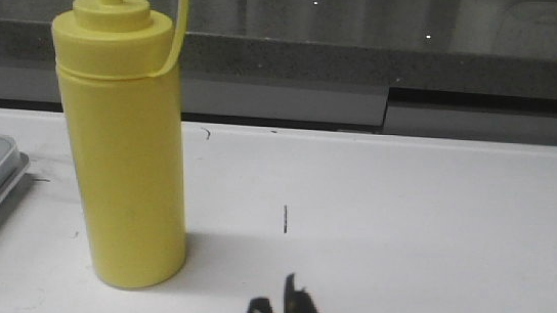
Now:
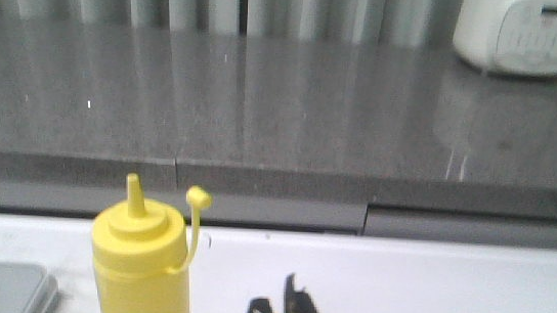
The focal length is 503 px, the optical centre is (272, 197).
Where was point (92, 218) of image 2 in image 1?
hidden
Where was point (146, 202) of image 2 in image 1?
[124, 0]
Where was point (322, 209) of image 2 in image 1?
[336, 98]
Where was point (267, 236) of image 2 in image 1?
[274, 131]
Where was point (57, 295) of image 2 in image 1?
[30, 176]
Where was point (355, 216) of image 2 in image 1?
[374, 111]
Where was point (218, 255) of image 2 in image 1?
[218, 146]
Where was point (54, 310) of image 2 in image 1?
[26, 193]
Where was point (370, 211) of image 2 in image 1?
[391, 101]
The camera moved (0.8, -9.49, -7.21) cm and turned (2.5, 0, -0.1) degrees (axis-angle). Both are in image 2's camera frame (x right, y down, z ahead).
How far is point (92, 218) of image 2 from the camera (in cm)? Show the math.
Match in image 1: hidden, so can't triangulate
Depth by eye ~ 61.9 cm
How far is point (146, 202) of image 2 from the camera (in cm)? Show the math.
Match in image 1: (124, 0)
Lens distortion: small
Corrected for the turn = (124, 0) rotated by (-2.5, 0, 0.1) degrees = (127, 25)
Disparity in y = 25 - 202 = -177 px
Pixels from centre = 25 - 197 = -172 px
Depth = (focal length * move down - pixels from centre * move ahead) / disparity = (503 * (-9.49) - (-172) * (-7.21)) / (-177) = (-4773.47 - 1240.12) / (-177) = -6013.59 / (-177) = 34.0 cm
